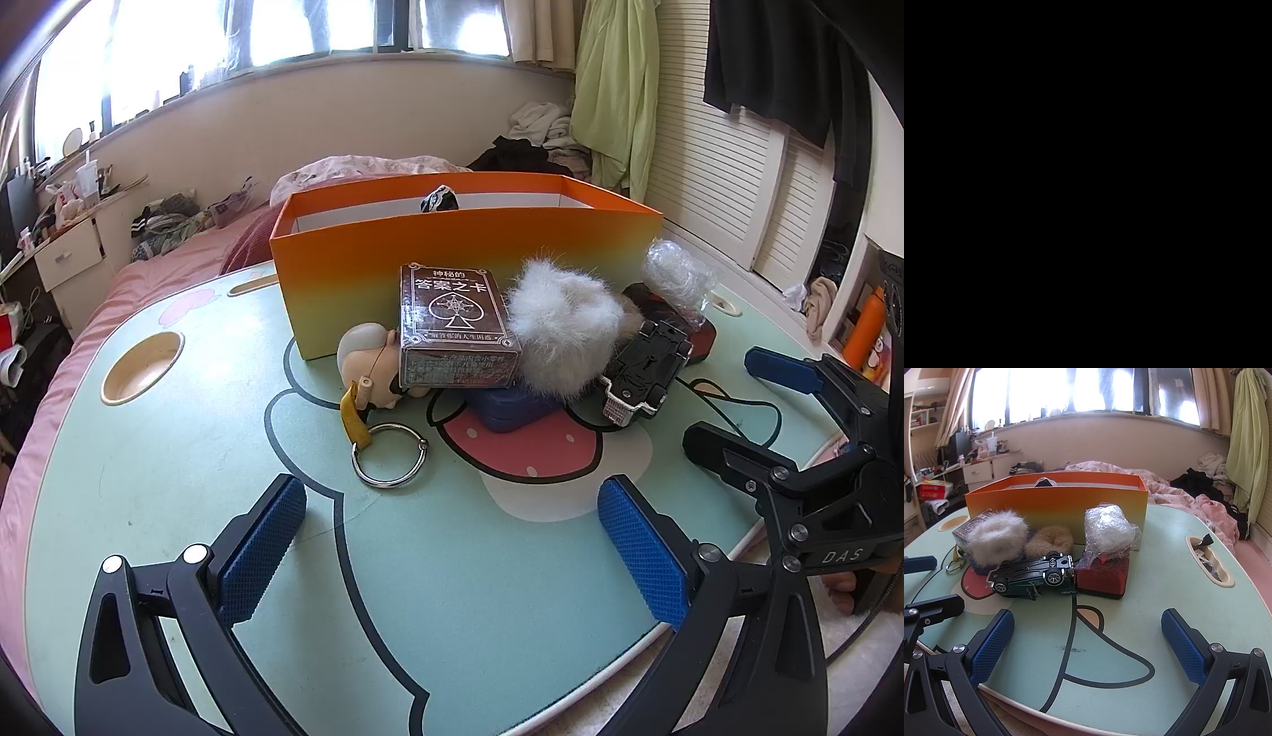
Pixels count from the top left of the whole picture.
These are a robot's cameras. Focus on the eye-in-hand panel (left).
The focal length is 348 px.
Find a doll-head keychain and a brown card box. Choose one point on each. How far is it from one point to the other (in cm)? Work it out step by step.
Doll-head keychain: pixel (367, 357), depth ≈ 12.6 cm
Brown card box: pixel (453, 328), depth ≈ 11.3 cm
Difference in the image plane ≈ 3.2 cm
Depth difference = 12.6 - 11.3 = 1.3 cm
Total distance = √(difference in the image plane² + depth difference²) = √(3.2² + 1.3²) = 3.5 cm
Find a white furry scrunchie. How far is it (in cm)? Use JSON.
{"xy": [560, 334], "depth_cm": 10.9}
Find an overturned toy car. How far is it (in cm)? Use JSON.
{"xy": [645, 374], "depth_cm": 13.2}
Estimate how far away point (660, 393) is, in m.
0.125
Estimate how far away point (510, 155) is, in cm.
104.4
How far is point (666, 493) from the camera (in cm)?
11.3
